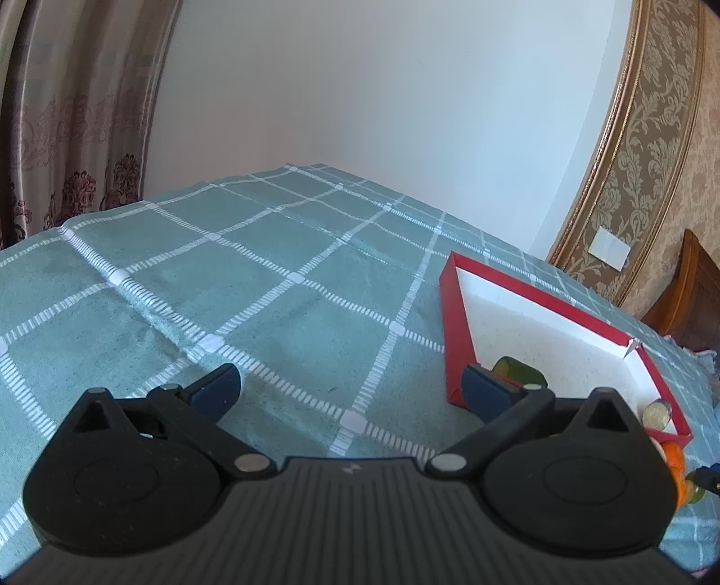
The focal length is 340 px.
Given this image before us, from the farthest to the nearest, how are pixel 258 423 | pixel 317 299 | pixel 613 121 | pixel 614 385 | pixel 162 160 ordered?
pixel 162 160
pixel 613 121
pixel 614 385
pixel 317 299
pixel 258 423

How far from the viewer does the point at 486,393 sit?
4.48 inches

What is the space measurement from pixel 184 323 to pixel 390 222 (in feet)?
1.166

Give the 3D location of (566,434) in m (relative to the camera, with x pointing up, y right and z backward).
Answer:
(-0.035, 0.051, -0.062)

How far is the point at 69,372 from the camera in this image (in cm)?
11.8

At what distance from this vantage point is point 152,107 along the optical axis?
741mm

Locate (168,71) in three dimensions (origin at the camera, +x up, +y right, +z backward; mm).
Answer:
(606, -519, -706)

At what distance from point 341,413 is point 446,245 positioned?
0.367 meters

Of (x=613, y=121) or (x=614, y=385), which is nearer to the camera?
(x=614, y=385)

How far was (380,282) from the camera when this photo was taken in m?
0.308

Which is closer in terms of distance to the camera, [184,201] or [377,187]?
[184,201]

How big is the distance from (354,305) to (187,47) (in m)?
0.917

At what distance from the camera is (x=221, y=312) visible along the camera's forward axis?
0.202m

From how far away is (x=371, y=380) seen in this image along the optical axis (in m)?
0.197

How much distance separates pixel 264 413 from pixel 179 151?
92.3 centimetres

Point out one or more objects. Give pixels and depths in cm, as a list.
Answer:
- red tray (455, 324): 23.9 cm

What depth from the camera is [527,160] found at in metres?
0.790

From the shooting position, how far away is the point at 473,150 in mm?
793
